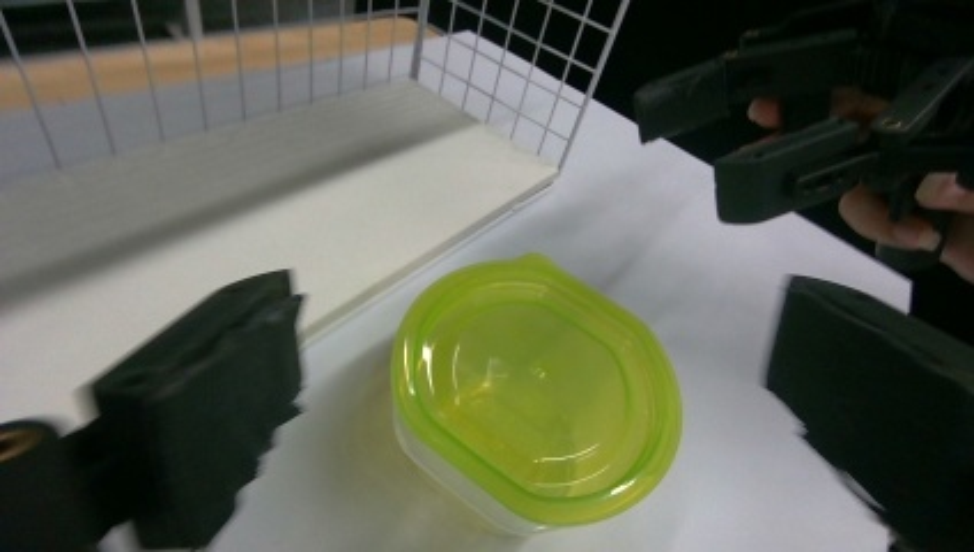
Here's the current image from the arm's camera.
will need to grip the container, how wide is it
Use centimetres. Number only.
10.1

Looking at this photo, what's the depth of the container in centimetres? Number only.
17.9

